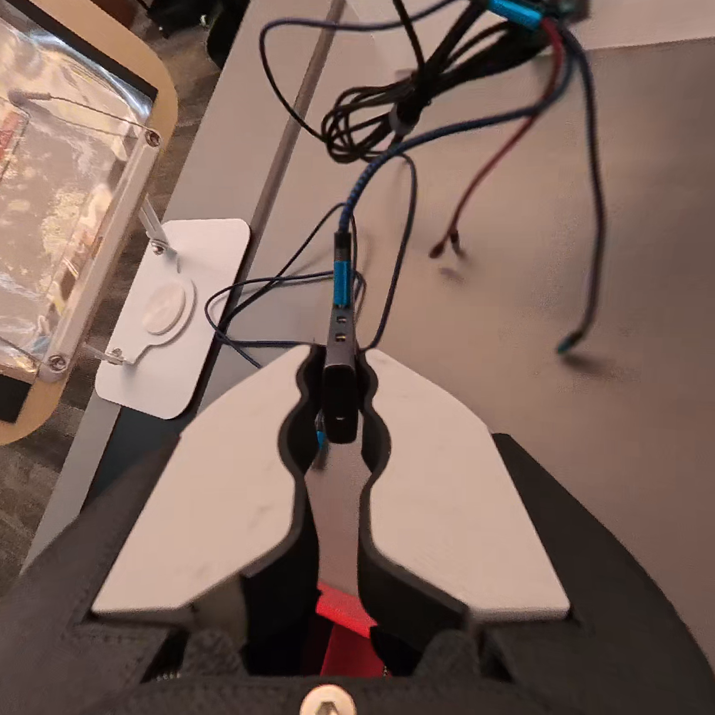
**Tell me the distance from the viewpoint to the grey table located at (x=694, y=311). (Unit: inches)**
Roughly 11.4in

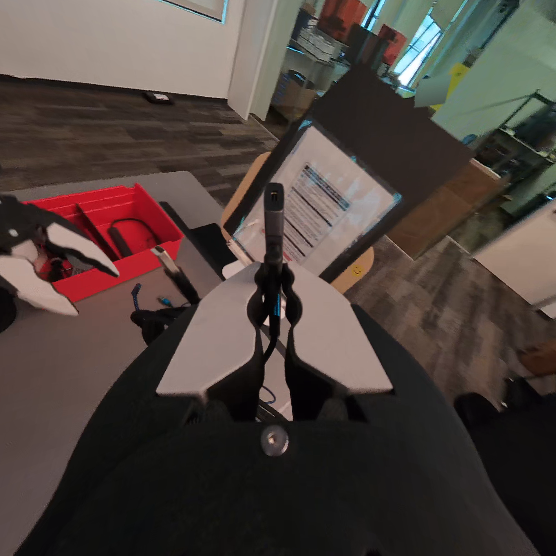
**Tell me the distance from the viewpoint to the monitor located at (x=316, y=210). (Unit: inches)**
Roughly 18.1in

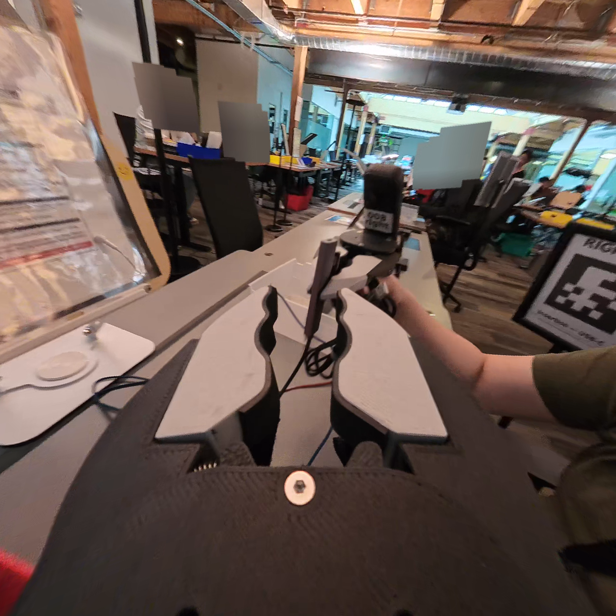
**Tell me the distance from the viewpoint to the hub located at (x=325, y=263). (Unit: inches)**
Roughly 9.7in

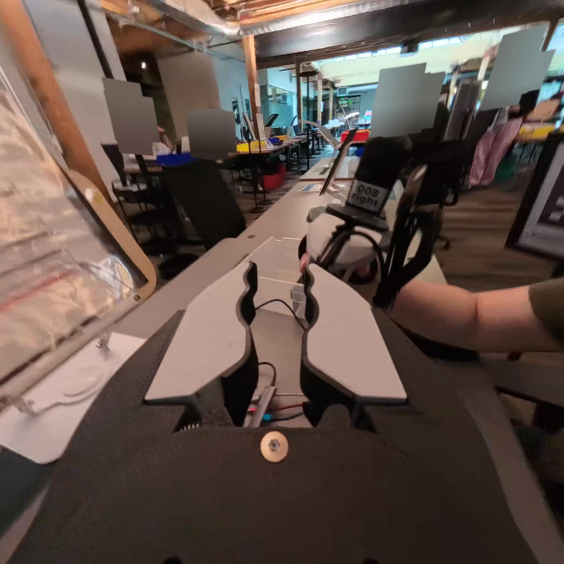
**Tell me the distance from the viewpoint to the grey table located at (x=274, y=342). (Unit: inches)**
Roughly 19.1in

